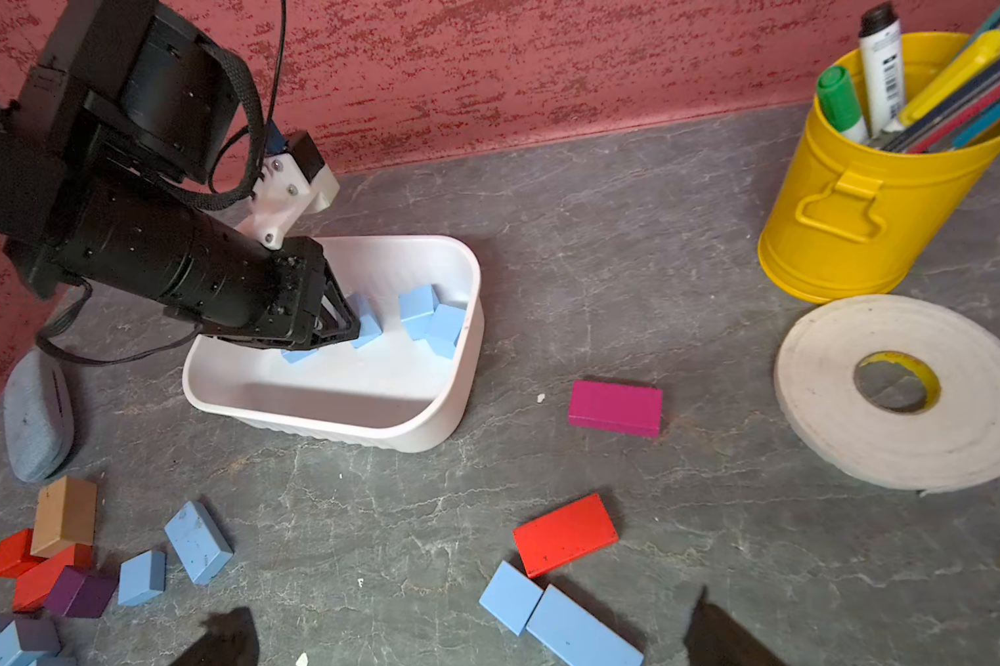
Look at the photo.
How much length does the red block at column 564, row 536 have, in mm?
close to 60 mm

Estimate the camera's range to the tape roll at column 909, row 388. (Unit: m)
About 0.275 m from the camera.

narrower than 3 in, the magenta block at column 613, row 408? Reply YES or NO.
YES.

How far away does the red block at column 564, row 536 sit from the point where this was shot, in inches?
It's 11.0 in away.

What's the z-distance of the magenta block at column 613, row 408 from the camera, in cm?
It's about 30.6 cm away.

